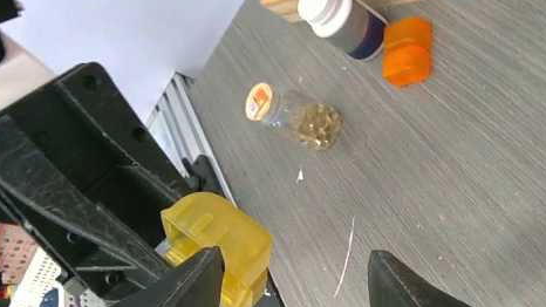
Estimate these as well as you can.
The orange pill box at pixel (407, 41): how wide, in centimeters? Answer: around 4.2 cm
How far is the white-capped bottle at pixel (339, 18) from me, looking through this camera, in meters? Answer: around 0.423 m
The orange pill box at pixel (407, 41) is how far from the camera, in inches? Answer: around 16.5 in
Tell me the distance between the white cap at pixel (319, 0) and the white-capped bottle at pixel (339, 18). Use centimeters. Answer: around 2.4 cm
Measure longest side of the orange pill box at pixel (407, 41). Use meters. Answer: around 0.060 m
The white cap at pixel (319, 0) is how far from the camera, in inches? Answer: around 16.4 in
